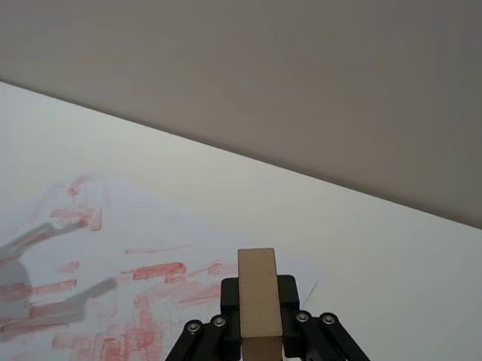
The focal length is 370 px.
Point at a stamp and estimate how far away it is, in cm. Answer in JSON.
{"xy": [258, 300], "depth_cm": 15.1}
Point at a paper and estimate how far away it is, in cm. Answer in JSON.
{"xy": [92, 287], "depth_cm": 27.5}
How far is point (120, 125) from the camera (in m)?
0.49
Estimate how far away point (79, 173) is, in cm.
39.3
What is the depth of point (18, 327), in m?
0.25
